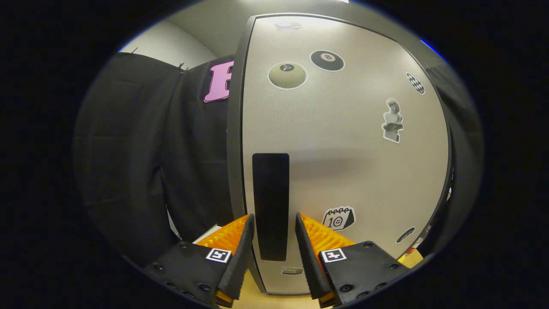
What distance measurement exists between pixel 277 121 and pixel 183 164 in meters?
0.784

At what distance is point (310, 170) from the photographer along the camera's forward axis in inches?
5.41

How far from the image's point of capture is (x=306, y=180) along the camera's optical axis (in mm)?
138

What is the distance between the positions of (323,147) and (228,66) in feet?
2.904

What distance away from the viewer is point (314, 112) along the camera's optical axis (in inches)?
5.15

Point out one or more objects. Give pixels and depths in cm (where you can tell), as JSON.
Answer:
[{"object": "billiard ball sticker", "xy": [327, 61]}, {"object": "shoe cabinet door", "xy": [343, 162], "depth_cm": 13.4}, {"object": "plain white wall", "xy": [171, 43]}, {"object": "little calendar sticker", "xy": [339, 219]}]

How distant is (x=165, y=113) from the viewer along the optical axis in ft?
2.348

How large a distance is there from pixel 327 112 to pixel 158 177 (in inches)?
38.29

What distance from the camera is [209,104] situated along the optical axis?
68.5 cm

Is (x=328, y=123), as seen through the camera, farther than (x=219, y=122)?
No

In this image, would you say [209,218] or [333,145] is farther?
[209,218]

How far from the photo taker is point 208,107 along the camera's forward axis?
2.251 feet

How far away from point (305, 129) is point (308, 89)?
0.052 m

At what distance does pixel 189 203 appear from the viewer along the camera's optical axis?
2.262 feet

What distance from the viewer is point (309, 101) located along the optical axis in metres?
0.130

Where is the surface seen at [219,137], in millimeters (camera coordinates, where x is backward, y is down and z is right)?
(-674, -130, -303)

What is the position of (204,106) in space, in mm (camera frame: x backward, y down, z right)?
(-691, -363, -434)

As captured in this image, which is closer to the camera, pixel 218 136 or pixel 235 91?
pixel 235 91
